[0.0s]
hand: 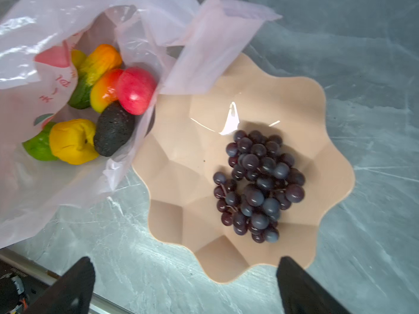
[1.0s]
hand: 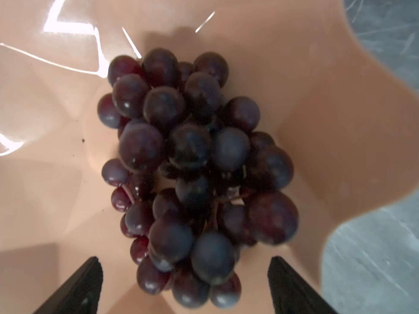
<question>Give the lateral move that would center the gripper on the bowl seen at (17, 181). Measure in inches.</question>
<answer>Left: 4.6 in.</answer>
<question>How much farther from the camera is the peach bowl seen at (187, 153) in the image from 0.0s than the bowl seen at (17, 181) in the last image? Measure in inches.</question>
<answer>6.5 in.</answer>
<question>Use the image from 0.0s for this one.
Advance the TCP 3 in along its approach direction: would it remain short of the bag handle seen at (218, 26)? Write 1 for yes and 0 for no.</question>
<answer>1</answer>
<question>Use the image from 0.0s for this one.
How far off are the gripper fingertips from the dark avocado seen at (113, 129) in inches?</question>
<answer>Roughly 10.1 in.</answer>
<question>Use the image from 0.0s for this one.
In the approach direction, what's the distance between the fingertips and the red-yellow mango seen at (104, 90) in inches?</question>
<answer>Roughly 10.4 in.</answer>
